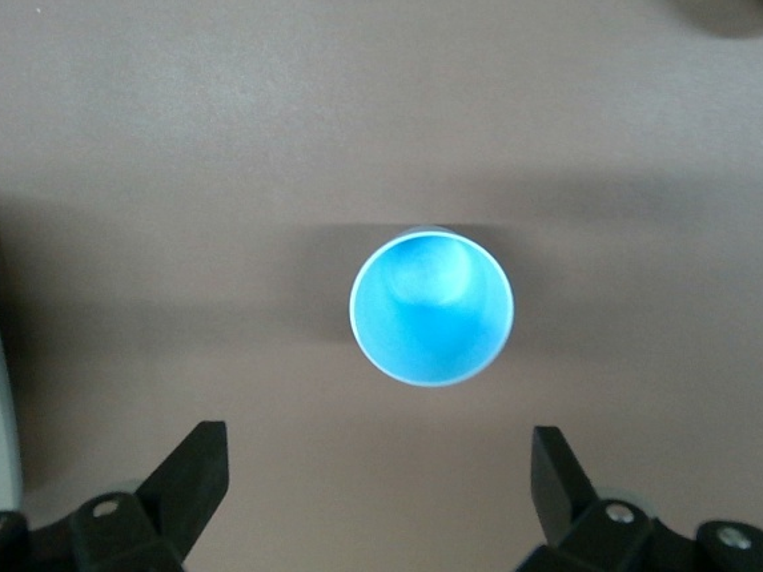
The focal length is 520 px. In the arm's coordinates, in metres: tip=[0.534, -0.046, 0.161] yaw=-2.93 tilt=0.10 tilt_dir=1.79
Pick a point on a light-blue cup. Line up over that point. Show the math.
Light-blue cup: pixel (430, 298)
Going straight down, the gripper lands at: (394, 324)
Offset right in the image: about 0.022 m
Offset up in the image: about 0.006 m
Image right, in the arm's axes = (cos(yaw), sin(yaw)) = (cos(-2.93), sin(-2.93)) = (-0.978, -0.210)
Image up, in the arm's axes = (-sin(yaw), cos(yaw)) = (0.210, -0.978)
Move = offset right * image right + offset up * image up = 0.022 * (-0.978, -0.210) + 0.006 * (0.210, -0.978) = (-0.020, -0.010) m
New position = tip + move = (0.534, -0.046) + (-0.020, -0.010) = (0.514, -0.056) m
Length of the move = sqrt((-0.020)^2 + (-0.010)^2) = 0.022 m
Already lined up (within 0.02 m)? 0.022 >= 0.02, so no
